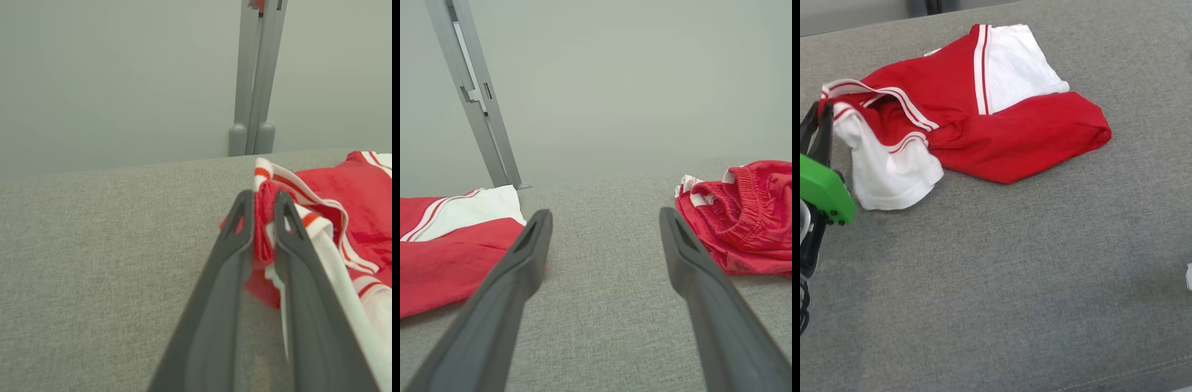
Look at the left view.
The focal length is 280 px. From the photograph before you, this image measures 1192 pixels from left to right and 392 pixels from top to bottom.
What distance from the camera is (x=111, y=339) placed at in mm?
182

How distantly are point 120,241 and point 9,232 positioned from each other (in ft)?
0.30

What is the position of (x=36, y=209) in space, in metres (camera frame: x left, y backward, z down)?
(0.137, -0.270, 0.011)

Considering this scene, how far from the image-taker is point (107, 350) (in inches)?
6.99

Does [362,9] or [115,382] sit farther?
[362,9]

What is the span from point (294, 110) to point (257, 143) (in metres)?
0.11

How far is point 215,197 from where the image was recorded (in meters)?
0.27

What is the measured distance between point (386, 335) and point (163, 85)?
504 millimetres

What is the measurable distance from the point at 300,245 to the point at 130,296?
0.16 metres

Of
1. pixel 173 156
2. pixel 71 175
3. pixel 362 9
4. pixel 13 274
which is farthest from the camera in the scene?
pixel 173 156

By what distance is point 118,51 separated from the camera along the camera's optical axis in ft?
1.53

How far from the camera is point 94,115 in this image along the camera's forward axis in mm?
546

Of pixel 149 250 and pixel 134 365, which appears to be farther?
pixel 149 250

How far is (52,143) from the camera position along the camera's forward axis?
1.897 feet

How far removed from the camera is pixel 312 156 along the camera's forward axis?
0.32 metres

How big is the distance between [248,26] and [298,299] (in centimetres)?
50.6

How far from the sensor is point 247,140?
2.002ft

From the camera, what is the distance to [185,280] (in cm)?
20.4

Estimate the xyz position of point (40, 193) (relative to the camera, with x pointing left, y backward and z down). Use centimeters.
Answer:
(14.2, -28.6, -0.3)

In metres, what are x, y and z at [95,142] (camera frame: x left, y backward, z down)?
(0.195, -0.586, -0.108)

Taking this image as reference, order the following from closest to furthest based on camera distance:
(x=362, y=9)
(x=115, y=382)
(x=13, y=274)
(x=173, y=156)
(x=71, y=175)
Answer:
(x=115, y=382), (x=13, y=274), (x=71, y=175), (x=362, y=9), (x=173, y=156)

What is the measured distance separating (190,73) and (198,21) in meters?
0.09

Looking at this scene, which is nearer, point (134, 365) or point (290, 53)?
point (134, 365)
